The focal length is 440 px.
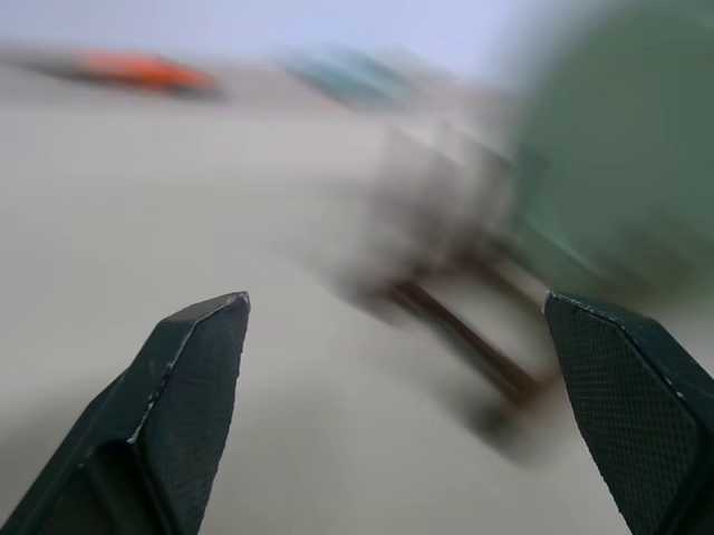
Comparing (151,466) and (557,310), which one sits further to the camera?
(557,310)

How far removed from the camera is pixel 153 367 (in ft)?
0.213

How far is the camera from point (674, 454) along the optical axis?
6.1cm

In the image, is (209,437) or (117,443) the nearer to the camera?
(117,443)

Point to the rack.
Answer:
(457, 323)

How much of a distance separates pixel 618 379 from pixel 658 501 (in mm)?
18

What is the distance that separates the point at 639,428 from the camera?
69 mm

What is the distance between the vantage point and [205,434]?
0.252 ft

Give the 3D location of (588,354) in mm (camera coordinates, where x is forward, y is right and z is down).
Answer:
(84, 45, 17)

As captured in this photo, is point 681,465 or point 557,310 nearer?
point 681,465

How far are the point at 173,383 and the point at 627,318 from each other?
0.077m

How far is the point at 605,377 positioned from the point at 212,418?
0.233 ft

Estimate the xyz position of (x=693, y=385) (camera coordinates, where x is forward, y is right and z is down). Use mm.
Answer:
(62, 48, 17)

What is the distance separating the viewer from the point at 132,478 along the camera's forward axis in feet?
0.188

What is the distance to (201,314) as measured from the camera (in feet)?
0.258

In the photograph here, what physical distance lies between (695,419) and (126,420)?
7.6 cm

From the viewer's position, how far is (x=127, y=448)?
5.5 centimetres

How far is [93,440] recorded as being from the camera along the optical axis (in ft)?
0.182
